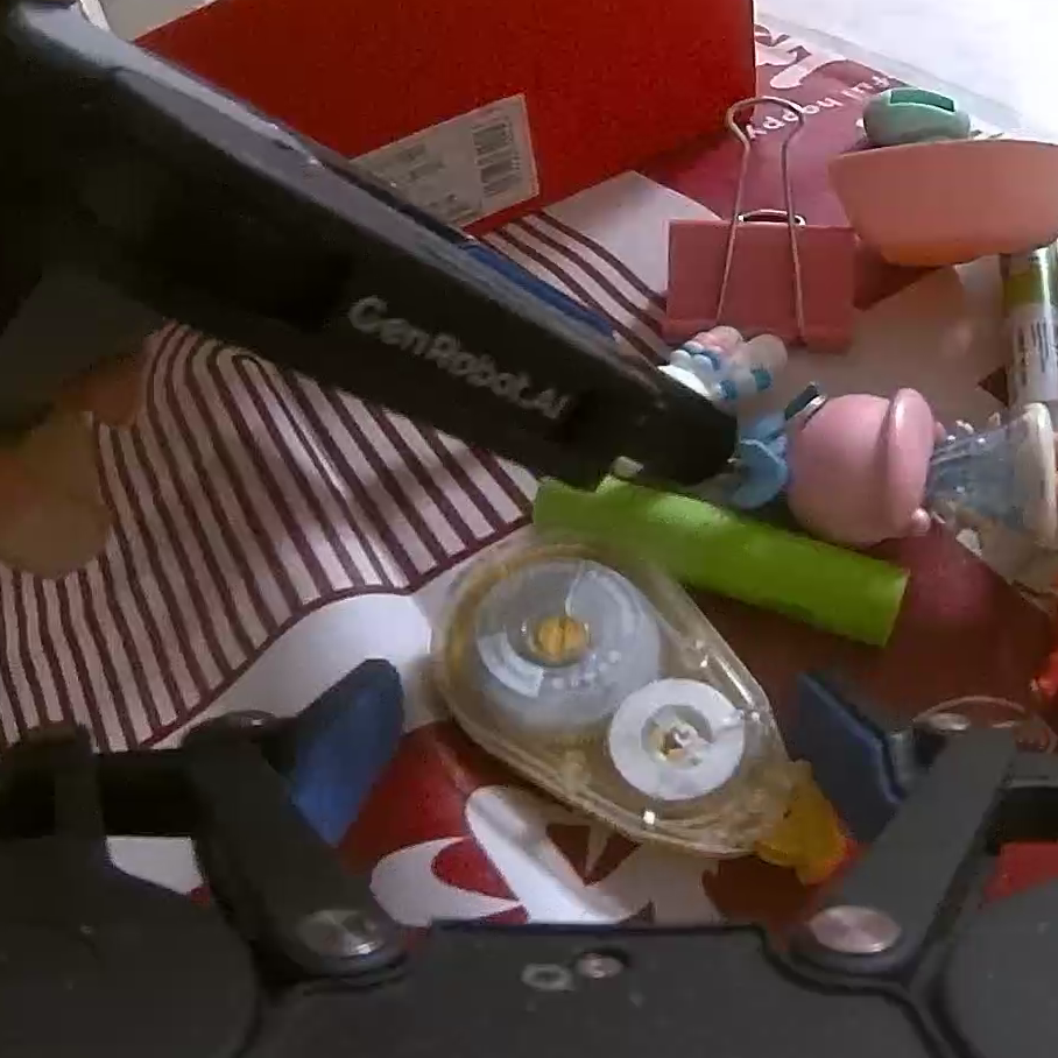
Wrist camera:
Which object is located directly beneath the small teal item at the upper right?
The small teal item is above a pink bowl-like object.
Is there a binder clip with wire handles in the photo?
Yes, a binder clip with wire handles is visible.
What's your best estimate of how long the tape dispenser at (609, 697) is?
73 mm.
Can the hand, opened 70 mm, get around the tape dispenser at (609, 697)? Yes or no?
Yes.
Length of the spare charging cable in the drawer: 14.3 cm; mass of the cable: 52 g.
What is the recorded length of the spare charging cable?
The recorded length of the spare charging cable is 14.3 cm.
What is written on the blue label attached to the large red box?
The label is white, not blue, and it bears a barcode.
